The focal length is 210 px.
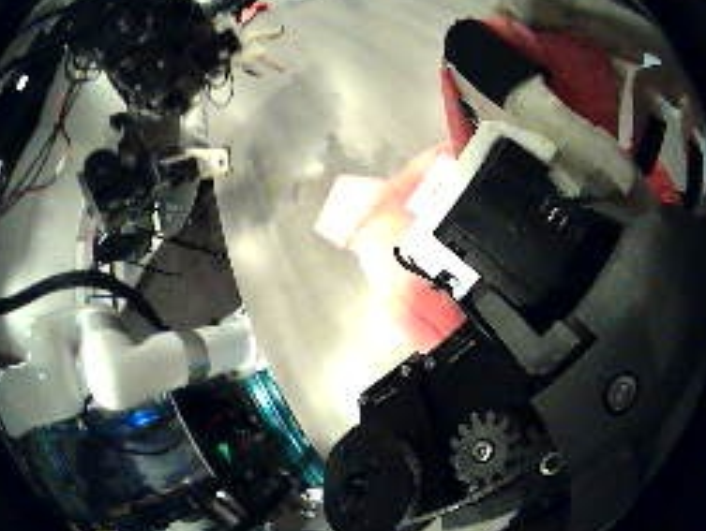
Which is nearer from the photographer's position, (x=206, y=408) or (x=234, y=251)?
(x=234, y=251)

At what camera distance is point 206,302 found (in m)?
1.44

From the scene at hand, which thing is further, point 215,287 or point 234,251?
point 215,287

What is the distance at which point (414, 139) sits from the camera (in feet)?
0.79

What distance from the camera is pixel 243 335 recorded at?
1.255 ft

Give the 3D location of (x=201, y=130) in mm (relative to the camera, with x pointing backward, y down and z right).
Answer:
(-1082, -940, -1072)

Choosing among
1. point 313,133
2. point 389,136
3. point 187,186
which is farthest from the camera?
point 187,186

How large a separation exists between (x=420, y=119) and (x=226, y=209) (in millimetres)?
358

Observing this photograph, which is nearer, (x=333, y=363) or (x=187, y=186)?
(x=333, y=363)

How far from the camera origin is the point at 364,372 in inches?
9.82

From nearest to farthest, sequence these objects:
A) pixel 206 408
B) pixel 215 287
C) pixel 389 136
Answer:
pixel 389 136 → pixel 206 408 → pixel 215 287

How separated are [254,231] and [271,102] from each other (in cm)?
27.4

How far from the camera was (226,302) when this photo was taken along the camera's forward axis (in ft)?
4.44

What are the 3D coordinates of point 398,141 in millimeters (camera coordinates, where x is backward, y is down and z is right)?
(-247, -161, 61)

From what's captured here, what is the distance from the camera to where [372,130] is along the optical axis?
259mm

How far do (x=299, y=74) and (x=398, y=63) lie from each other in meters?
0.20

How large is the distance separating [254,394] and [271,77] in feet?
2.38

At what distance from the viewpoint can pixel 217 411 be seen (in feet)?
1.39

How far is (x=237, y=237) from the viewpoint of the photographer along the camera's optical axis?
1.075 feet

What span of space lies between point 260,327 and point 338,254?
0.560 feet

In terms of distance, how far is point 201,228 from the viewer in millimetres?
1505

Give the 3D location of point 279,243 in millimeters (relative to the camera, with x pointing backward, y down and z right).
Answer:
(-297, -32, -107)

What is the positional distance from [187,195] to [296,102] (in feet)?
3.60
